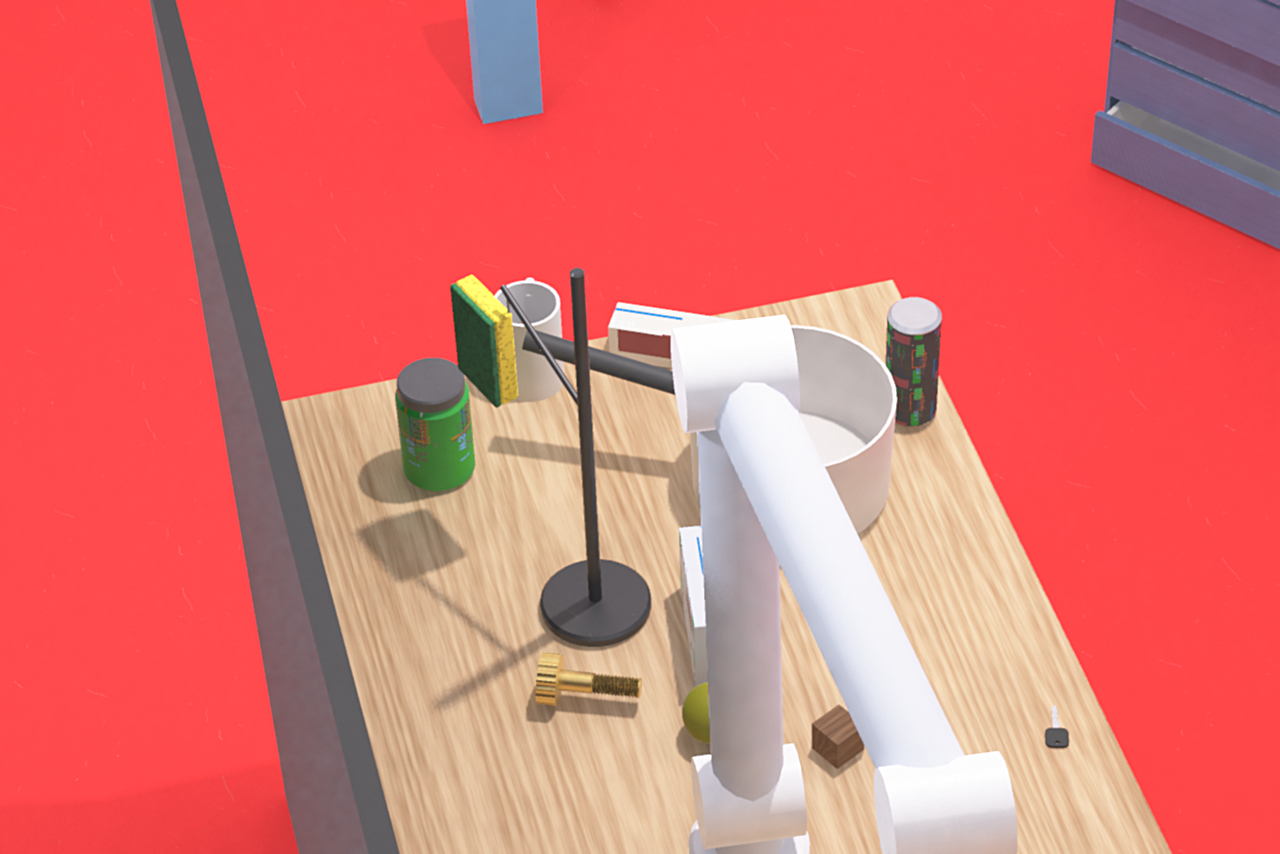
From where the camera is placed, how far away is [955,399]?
13.282 ft

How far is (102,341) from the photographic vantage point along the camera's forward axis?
4174 mm

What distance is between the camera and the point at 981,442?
3.99 meters

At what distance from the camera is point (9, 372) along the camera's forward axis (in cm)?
413.6

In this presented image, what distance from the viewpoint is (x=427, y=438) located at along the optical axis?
301.9 cm

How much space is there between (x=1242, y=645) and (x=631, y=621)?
1088 mm

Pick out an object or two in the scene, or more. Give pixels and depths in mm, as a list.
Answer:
- sponge (484, 341): 2850 mm
- jar (434, 424): 3006 mm

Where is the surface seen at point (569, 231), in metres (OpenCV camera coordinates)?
(-0.097, -0.270, 4.308)

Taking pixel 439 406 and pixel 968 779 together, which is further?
pixel 439 406

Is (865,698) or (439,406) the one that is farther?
(439,406)

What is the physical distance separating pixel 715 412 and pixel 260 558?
0.68m

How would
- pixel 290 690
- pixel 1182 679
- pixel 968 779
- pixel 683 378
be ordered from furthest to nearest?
pixel 1182 679 → pixel 290 690 → pixel 683 378 → pixel 968 779

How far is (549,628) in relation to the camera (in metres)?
2.94

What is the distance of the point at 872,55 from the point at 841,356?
1580 mm

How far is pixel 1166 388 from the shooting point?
159.52 inches

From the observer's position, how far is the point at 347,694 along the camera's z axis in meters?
2.17

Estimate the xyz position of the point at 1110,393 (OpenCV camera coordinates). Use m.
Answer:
(0.610, -0.043, 4.048)

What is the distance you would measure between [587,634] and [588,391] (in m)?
0.28
